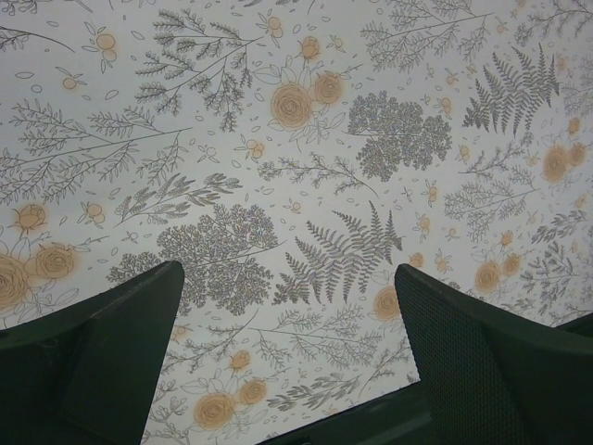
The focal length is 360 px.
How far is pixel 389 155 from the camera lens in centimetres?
37.8

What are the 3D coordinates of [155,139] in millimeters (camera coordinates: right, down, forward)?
(-111, -71, 300)

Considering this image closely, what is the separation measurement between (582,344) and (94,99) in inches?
12.60

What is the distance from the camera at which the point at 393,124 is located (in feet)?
1.23

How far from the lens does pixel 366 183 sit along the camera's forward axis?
37.4 centimetres

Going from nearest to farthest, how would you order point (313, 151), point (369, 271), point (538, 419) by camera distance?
point (538, 419)
point (313, 151)
point (369, 271)

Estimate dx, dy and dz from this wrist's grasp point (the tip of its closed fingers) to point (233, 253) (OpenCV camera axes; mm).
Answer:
(-50, 8, 189)

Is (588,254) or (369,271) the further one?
(588,254)

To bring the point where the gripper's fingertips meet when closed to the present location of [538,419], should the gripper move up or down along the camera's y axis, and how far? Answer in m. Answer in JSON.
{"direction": "down", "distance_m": 0.017}

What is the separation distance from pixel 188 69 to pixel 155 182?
9.7cm

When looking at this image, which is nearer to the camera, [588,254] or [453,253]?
[453,253]

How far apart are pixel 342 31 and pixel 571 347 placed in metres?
0.34

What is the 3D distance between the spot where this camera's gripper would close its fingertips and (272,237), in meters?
0.20

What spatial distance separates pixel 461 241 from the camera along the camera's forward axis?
1.414 ft

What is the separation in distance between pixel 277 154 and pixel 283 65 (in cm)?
7.9

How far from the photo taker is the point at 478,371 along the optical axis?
0.08m

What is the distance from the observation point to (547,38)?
425mm

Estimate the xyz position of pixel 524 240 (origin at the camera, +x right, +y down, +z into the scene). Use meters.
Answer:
(0.307, 0.019, 0.468)

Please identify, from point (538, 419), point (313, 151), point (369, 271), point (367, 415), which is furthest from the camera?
point (367, 415)

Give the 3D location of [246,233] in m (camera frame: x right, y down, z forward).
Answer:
(-0.039, 0.007, 0.339)

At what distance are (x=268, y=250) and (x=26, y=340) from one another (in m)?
0.28

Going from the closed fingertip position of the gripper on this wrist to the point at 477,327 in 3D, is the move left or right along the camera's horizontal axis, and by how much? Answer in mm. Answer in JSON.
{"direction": "right", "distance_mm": 45}

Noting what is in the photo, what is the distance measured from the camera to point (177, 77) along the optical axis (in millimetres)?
298

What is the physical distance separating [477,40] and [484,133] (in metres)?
0.10

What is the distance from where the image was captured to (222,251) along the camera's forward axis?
334 millimetres

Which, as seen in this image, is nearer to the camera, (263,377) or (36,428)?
(36,428)

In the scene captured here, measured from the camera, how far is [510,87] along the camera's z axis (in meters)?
0.42
